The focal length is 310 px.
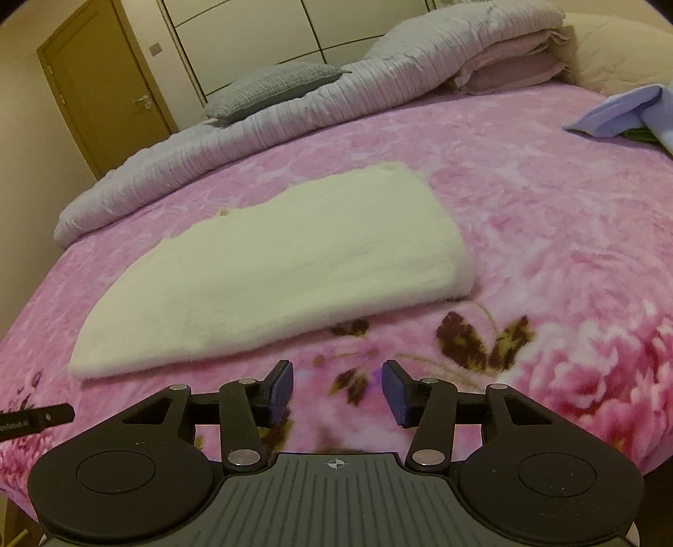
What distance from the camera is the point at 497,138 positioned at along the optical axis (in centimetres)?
44.8

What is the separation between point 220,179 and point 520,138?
672mm

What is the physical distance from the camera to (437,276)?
0.226 m

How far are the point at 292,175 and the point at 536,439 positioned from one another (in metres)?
0.594

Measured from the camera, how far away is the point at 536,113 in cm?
49.9

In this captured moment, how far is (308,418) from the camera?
195 mm

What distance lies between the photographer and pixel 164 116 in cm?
178.1

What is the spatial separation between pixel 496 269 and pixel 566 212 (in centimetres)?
13.0

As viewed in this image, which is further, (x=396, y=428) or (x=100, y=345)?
(x=100, y=345)

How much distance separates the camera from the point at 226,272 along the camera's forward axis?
0.294m

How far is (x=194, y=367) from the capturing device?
0.263m

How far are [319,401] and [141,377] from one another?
20.4 centimetres

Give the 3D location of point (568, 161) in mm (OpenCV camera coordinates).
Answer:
(338, -192, 333)

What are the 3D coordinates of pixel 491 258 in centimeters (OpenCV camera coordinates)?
(13.5, -3.1, 24.8)

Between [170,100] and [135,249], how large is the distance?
6.175 ft

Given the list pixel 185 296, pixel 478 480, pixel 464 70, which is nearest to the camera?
pixel 478 480

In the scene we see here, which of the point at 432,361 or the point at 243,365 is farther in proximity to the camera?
the point at 243,365

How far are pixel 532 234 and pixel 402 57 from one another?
2.291ft

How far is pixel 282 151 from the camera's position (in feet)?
2.355

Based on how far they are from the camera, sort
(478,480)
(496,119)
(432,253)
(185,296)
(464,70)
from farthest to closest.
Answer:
(464,70) > (496,119) > (185,296) > (432,253) > (478,480)

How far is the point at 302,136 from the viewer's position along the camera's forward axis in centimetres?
76.1

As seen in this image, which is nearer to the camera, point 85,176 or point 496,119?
point 496,119

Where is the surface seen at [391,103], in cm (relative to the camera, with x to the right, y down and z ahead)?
(14.7, -50.7, 71.9)
